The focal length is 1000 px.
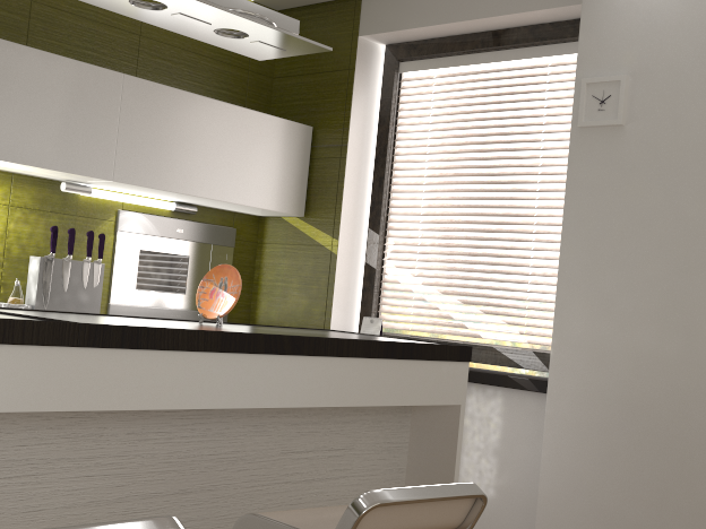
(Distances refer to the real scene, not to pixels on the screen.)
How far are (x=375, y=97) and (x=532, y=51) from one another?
34.1 inches

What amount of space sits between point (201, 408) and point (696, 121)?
1974 mm

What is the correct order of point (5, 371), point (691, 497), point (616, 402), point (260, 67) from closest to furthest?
point (5, 371) → point (691, 497) → point (616, 402) → point (260, 67)

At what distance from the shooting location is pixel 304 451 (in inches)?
120

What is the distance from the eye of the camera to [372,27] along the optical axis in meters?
4.62

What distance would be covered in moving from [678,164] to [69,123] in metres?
2.25

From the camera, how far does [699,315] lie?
10.9ft

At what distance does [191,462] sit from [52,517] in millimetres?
420

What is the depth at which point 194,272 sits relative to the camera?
4723 mm

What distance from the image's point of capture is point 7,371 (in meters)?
2.12

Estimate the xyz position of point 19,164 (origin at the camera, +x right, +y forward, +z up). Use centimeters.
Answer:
(-122, 373, 37)

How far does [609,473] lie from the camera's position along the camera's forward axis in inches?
137

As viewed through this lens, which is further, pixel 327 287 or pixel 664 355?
pixel 327 287

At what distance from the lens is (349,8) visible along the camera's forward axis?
4.73 metres

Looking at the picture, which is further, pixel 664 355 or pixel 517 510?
pixel 517 510

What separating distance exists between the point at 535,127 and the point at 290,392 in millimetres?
11184

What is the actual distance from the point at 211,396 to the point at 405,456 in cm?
108

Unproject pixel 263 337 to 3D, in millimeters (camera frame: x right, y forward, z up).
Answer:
(-234, 2626, -191)

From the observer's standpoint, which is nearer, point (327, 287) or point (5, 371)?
point (5, 371)

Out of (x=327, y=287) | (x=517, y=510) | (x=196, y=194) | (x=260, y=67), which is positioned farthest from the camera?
(x=260, y=67)

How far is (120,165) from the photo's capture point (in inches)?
159

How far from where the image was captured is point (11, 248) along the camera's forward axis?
4.07m

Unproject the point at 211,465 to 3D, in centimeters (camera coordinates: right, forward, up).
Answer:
(-39, 279, -56)
